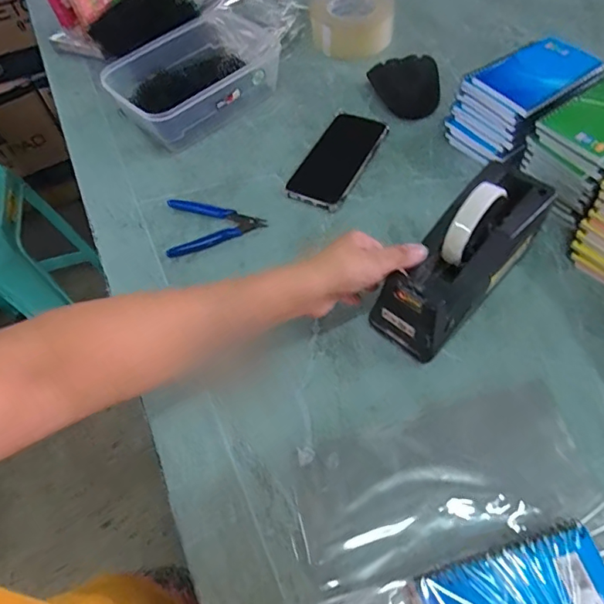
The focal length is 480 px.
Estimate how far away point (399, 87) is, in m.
0.675
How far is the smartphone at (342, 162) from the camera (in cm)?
63.4
